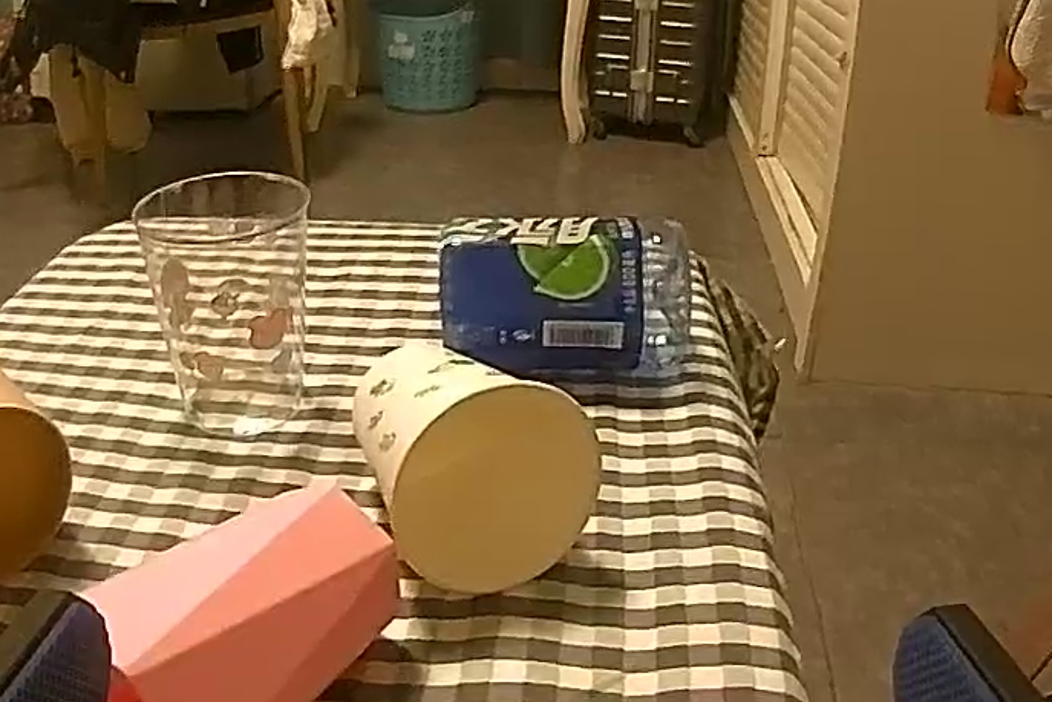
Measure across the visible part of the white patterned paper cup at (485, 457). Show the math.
Physical size ≈ 6.9 cm
Edge pixels: (379, 494), (591, 421)
Size in pixels = sqrt((591 - 379)^2 + (494 - 421)^2) = 224 px
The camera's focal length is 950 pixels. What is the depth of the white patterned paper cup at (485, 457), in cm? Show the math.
Depth = focal length * physical size / size in pixels = 950 * 6.9 / 224 = 29.3 cm
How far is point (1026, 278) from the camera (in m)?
1.239
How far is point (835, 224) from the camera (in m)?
1.246
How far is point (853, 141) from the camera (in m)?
1.182
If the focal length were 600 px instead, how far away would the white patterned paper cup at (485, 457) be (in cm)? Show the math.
Depth = focal length * physical size / size in pixels = 600 * 6.9 / 224 = 18.5 cm
